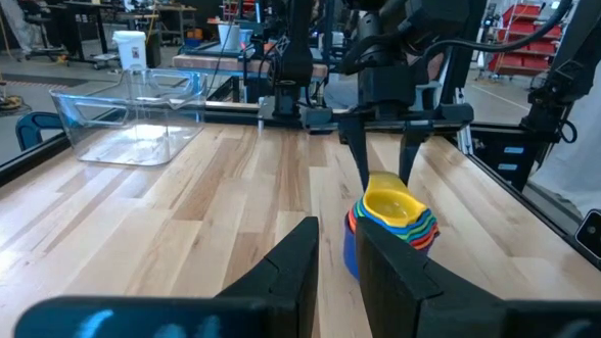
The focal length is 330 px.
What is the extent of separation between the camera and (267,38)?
1.841 meters

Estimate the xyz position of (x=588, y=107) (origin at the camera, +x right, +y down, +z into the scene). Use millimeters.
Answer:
(2246, -480, 2495)

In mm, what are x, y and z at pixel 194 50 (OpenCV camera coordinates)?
(-600, -674, 1907)

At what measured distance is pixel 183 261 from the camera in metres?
0.334

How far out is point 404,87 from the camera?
31.5cm

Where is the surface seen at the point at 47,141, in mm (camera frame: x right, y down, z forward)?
(-410, -45, 546)

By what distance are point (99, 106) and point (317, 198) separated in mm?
333

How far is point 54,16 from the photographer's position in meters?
4.105

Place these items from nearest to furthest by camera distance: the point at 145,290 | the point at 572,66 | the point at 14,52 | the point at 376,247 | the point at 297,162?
the point at 376,247, the point at 145,290, the point at 297,162, the point at 572,66, the point at 14,52

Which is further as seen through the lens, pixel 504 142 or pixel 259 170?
pixel 504 142

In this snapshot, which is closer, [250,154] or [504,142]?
[250,154]

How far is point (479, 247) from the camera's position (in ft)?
1.246

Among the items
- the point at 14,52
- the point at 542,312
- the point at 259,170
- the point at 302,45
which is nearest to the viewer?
the point at 542,312

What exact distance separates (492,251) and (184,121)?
0.525 m

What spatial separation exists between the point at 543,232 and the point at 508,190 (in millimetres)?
116

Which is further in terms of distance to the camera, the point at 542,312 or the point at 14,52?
the point at 14,52

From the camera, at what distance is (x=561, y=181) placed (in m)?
2.659

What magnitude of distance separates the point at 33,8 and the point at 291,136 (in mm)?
4925

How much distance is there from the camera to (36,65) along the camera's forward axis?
4.333 meters

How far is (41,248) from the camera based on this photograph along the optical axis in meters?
0.340

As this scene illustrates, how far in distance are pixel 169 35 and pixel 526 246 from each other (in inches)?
195.92

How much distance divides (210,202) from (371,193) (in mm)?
221

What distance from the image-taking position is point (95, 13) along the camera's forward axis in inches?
164.71
